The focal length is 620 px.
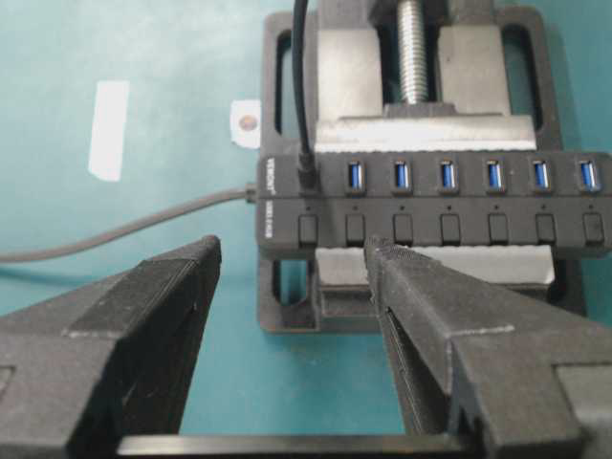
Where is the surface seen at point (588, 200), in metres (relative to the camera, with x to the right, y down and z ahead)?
(0.126, -0.016, 0.273)

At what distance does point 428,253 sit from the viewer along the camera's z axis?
268 millimetres

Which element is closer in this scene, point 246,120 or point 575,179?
point 575,179

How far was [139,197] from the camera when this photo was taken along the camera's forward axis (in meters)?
0.34

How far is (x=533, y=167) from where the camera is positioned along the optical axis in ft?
0.91

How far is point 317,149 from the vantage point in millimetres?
286

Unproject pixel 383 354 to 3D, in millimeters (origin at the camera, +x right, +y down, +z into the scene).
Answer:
(41, 58, 310)

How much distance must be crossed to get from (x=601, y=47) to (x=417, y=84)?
13.3 cm

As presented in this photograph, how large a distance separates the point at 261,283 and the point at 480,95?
0.487 ft

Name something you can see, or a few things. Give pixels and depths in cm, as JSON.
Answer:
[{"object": "USB", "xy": [306, 176], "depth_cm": 26.7}, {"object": "fixed hub", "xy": [430, 206], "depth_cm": 27.3}]

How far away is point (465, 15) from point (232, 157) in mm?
148

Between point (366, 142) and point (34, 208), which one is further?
point (34, 208)

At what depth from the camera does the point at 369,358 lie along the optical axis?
309 millimetres

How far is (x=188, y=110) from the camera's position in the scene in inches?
14.01

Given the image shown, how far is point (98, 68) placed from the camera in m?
0.37

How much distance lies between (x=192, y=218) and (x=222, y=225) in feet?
0.06

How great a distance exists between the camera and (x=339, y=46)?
0.33m

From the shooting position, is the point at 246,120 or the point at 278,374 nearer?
the point at 278,374
